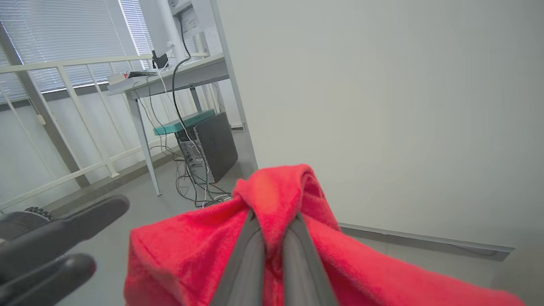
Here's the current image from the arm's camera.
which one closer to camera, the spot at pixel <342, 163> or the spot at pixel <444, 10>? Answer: The spot at pixel <444, 10>.
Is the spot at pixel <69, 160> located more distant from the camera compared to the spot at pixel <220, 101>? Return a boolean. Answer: False
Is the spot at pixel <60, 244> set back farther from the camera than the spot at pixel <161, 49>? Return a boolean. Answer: False
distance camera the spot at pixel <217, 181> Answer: 1666 millimeters.
